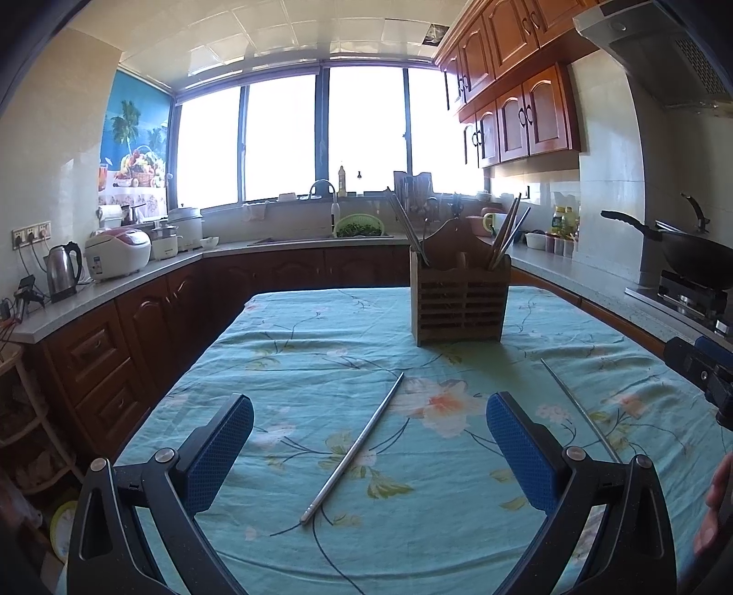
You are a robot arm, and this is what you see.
**Question:** Does the photo show a wooden utensil holder? Return JSON.
**Answer:** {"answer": true}

**Question:** The spot at 260,78 closer than 2.7 m to the lens? Return JSON.
**Answer:** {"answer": true}

